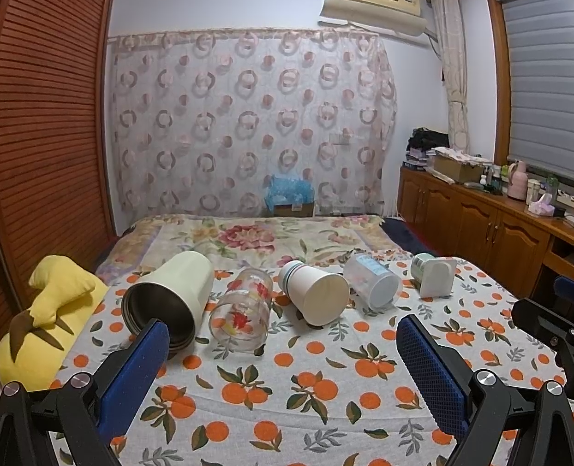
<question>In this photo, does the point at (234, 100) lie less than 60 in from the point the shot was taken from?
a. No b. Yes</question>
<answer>a. No</answer>
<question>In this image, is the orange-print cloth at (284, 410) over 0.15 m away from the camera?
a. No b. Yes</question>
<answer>b. Yes</answer>
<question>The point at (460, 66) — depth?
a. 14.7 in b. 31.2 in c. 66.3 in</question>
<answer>c. 66.3 in</answer>
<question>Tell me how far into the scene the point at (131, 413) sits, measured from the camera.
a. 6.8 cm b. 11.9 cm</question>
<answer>a. 6.8 cm</answer>
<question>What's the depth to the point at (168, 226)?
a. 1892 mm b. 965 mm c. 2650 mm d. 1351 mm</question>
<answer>d. 1351 mm</answer>
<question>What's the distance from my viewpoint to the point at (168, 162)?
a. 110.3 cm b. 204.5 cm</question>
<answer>b. 204.5 cm</answer>
